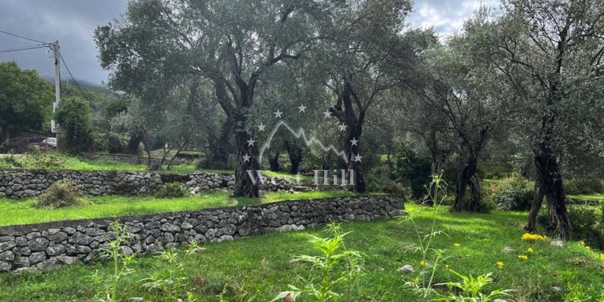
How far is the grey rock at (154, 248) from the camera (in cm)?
791.8
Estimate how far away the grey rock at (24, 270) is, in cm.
626.6
